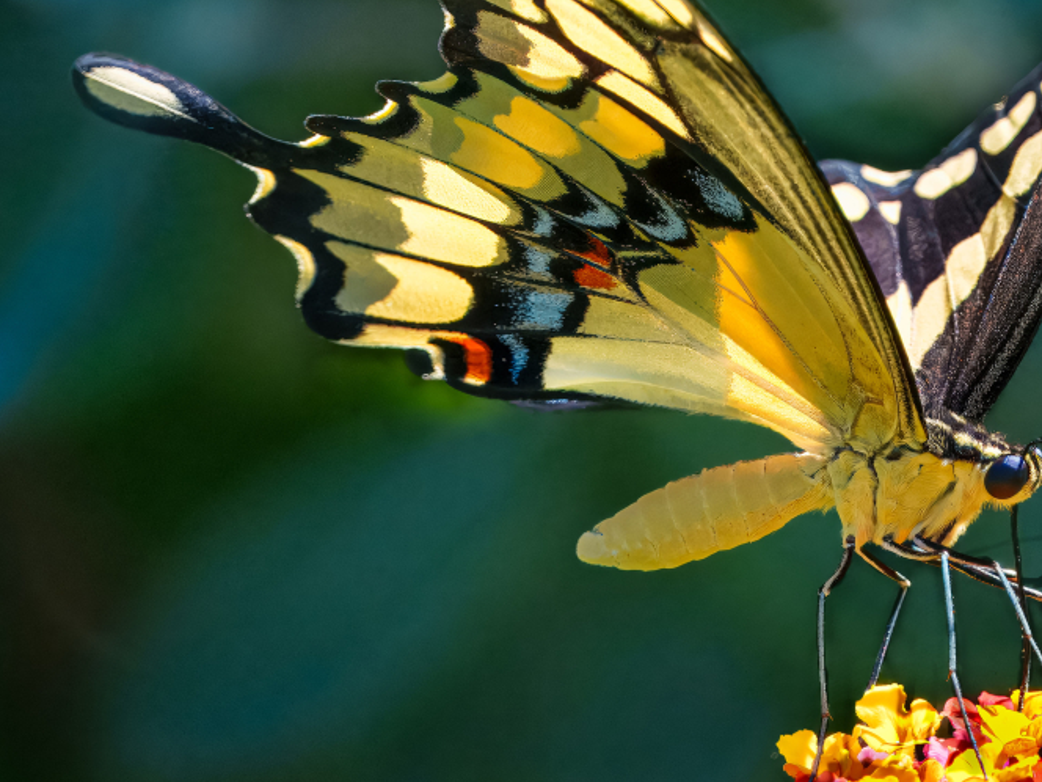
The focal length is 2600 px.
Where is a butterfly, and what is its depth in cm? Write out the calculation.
Location: (683, 208)
Edges: (94, 54), (1039, 303)
Size in pixels = √((1039 - 94)² + (303 - 54)²) = 977 px
Actual size ≈ 8.3 cm
Depth = focal length × actual size / size in pixels = 2600 × 8.3 / 977 = 22.1 cm
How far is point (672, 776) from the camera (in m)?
0.313
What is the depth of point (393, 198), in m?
0.224
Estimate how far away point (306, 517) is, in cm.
29.6
